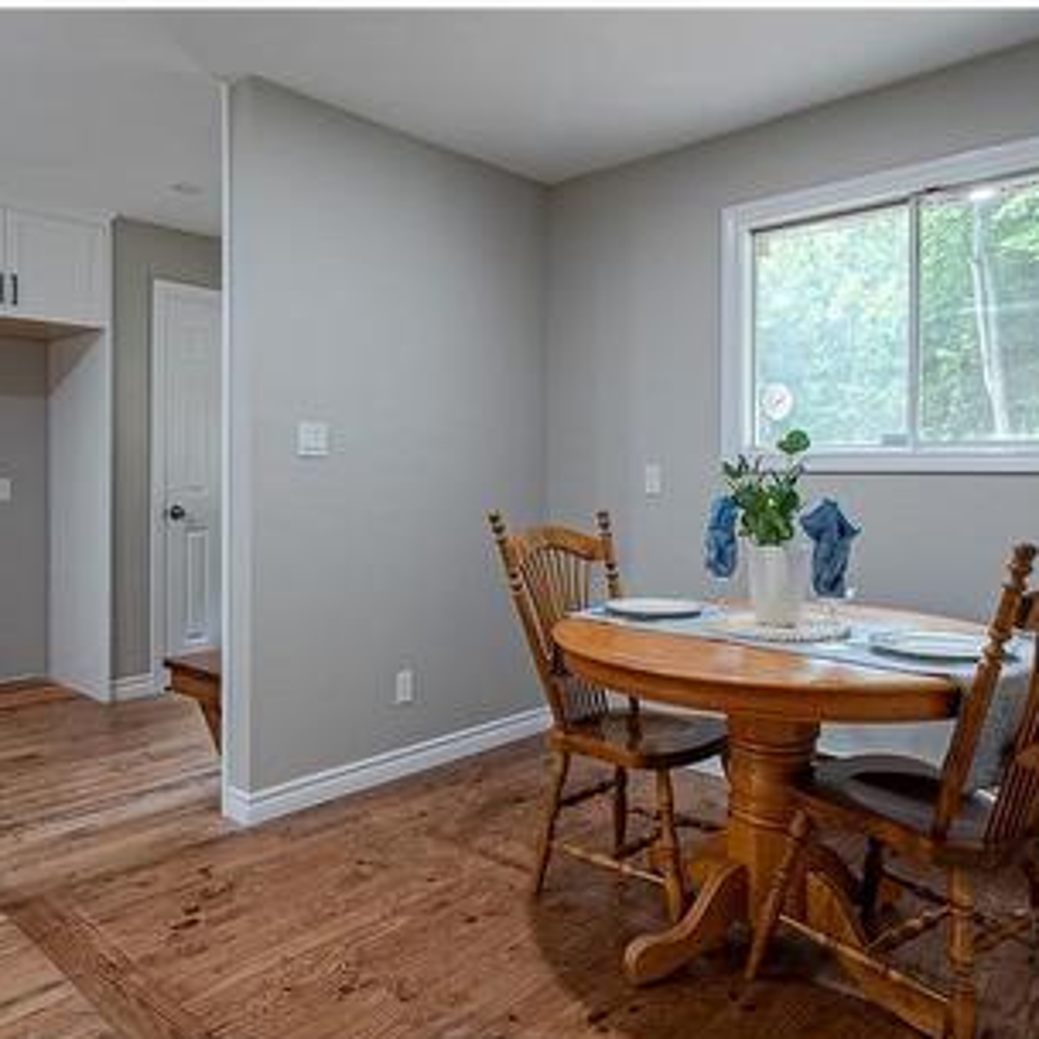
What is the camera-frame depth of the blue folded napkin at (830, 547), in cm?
217.8
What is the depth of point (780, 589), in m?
2.199
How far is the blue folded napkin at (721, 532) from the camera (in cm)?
220.4
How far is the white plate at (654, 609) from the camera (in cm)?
246.3
